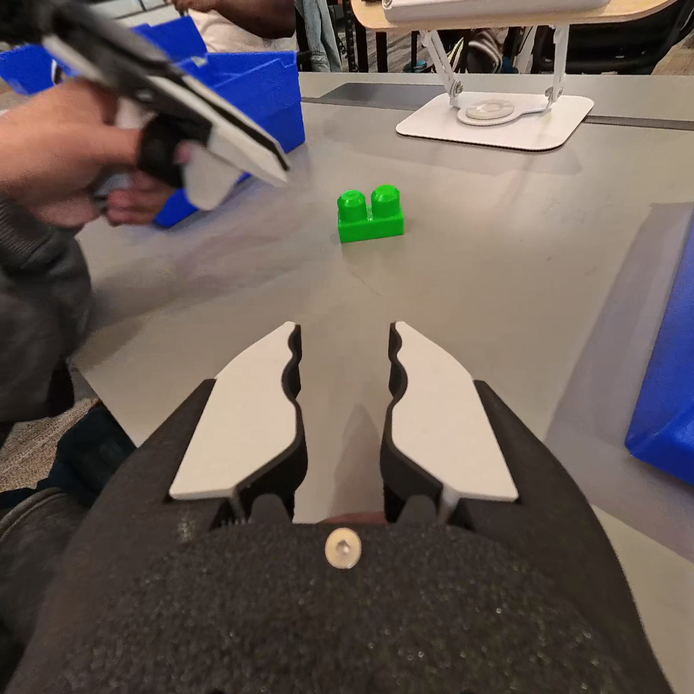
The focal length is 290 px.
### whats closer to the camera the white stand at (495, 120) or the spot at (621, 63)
The white stand at (495, 120)

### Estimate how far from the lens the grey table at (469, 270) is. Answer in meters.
0.247 meters

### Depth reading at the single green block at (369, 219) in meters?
0.281 meters

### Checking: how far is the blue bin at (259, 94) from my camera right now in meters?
0.375 meters

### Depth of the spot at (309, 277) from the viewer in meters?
0.274 meters

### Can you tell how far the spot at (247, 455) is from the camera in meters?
0.069 meters

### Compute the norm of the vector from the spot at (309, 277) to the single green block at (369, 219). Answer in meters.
0.081 meters

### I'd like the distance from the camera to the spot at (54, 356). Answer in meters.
0.225 meters

